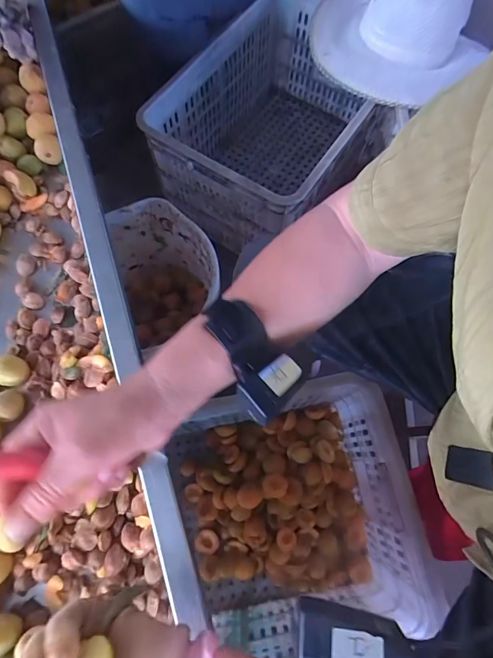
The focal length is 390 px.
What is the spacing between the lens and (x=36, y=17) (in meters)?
0.584

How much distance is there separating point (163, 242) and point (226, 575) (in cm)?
63.9

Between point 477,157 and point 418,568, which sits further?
point 418,568

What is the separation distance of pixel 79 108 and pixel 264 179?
0.526 metres

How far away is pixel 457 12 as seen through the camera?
0.749 meters

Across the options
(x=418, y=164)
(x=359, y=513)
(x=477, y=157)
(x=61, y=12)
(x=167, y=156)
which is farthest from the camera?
(x=61, y=12)

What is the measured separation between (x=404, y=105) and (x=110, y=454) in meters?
0.820

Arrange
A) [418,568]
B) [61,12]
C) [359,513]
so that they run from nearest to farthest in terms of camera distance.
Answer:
1. [418,568]
2. [359,513]
3. [61,12]

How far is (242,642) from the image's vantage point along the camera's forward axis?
0.577 meters

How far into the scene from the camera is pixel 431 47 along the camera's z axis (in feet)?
2.505

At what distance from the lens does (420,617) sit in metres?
0.522

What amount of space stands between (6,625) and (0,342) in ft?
0.935

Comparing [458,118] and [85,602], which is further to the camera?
[85,602]

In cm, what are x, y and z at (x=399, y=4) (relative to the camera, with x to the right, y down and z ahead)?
(27.7, -58.8, 70.6)

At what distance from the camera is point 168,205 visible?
70.9cm

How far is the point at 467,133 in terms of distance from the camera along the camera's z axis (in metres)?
0.220

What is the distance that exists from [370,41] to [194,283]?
1.975 ft

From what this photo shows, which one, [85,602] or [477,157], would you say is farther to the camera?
[85,602]

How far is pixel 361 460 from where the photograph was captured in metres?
0.655

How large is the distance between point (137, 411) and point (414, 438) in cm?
69.1

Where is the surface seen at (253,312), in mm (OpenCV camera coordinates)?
(5, -13, 301)

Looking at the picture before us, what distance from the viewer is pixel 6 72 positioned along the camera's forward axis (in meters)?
0.559

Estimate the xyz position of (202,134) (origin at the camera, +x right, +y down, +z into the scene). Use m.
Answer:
(-0.105, -0.467, 0.925)
